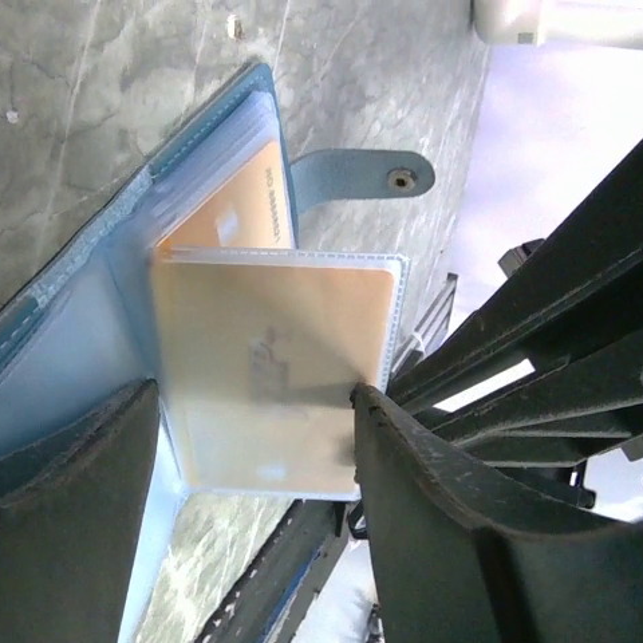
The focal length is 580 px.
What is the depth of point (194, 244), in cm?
13.7
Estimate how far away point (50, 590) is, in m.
0.080
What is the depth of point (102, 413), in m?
0.116
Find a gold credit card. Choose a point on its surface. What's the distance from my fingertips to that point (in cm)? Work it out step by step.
Where the fingertips would meet: pixel (254, 393), depth ≈ 14.9 cm
Gold credit card: pixel (273, 331), depth ≈ 13.9 cm
Ahead = object depth − fingertip depth = 13.9 − 14.9 = -1.0 cm
Right of the fingertips ≈ 0.5 cm
Down from the fingertips ≈ -1.6 cm
Distance = √(ahead² + right² + down²) = √((-1.0)² + 0.5² + (-1.6)²) = 2.0 cm
